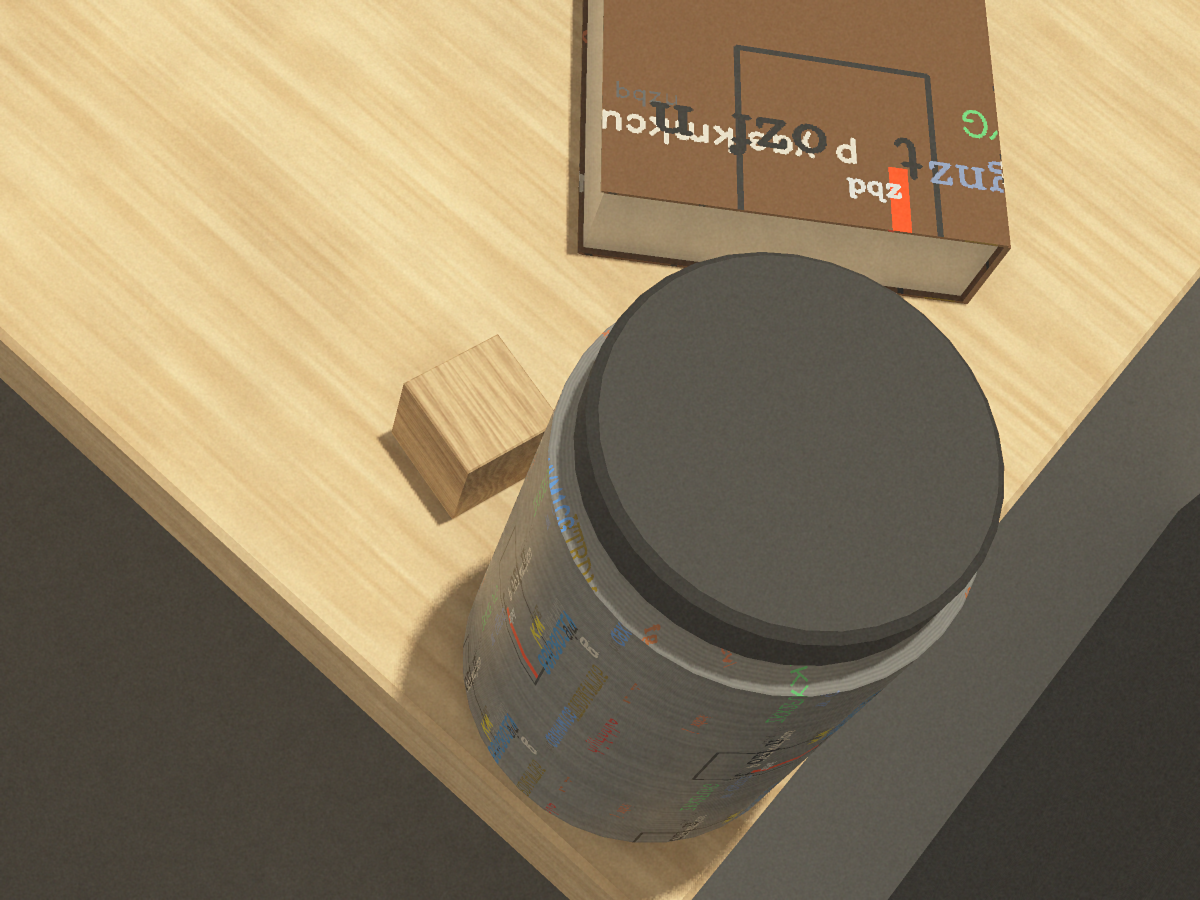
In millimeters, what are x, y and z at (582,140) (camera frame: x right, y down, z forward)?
(-5, -91, 528)

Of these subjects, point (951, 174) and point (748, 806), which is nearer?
point (748, 806)

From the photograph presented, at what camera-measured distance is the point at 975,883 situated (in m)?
1.137

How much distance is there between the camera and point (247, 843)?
4.256 feet

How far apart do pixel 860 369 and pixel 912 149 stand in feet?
0.606

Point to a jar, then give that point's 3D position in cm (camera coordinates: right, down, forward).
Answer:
(728, 543), at (2.3, 1.7, 32.4)

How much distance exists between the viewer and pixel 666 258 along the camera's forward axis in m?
0.516

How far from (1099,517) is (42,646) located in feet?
2.919

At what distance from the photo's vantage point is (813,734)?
368 millimetres

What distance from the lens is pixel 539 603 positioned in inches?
14.35

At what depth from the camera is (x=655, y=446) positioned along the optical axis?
32.9cm

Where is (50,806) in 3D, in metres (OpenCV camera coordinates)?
(-0.391, 0.254, 1.279)

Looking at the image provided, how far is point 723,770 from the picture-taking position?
0.379 metres

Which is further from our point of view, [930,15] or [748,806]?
[930,15]

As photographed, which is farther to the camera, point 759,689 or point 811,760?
point 811,760

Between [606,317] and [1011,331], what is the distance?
123mm

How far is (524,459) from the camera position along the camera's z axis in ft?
1.515

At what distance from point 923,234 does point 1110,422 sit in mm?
1183
